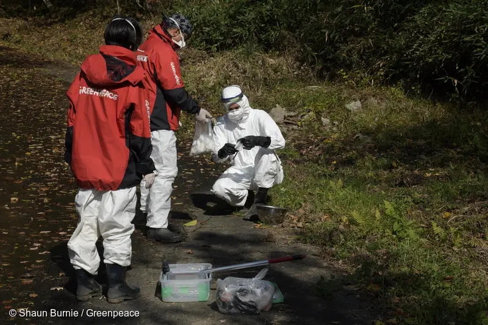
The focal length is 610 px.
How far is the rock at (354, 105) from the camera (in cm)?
1168.8
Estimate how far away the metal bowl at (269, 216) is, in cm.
691.0
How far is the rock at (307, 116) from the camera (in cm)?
1169.5
